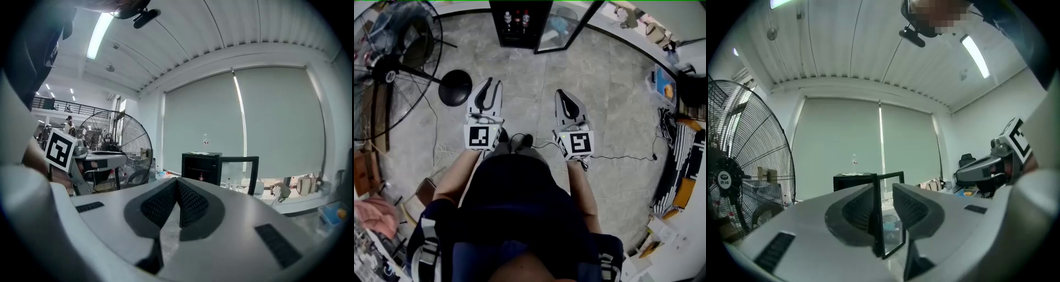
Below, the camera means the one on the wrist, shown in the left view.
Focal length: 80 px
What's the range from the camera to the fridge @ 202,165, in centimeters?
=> Looks like 84.6 cm.
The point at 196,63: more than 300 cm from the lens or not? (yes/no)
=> no
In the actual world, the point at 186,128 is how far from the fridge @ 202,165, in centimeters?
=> They're about 103.9 cm apart.
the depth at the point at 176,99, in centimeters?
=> The point at 176,99 sits about 198.6 cm away.
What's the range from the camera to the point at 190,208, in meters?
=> 0.077 m, roughly.
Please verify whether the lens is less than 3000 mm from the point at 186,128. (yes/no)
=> yes
